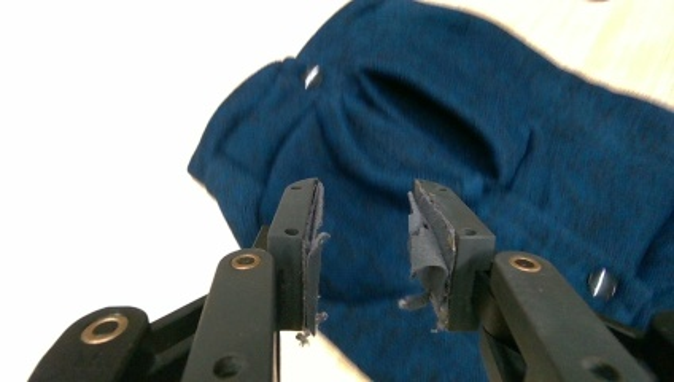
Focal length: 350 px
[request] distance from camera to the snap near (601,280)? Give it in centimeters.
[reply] 16.2 centimeters
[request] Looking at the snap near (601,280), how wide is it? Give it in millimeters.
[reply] 14 millimeters
